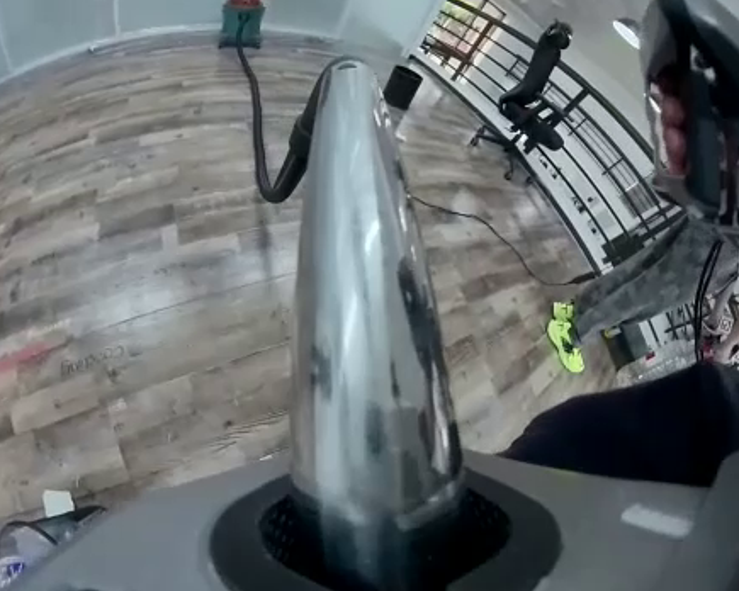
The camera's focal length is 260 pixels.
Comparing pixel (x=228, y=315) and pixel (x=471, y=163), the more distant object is pixel (x=471, y=163).
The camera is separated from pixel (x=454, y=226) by 1225 mm.
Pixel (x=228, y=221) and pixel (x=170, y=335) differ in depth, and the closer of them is pixel (x=170, y=335).
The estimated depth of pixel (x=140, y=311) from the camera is 571 mm.
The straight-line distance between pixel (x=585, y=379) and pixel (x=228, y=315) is 1730 mm.
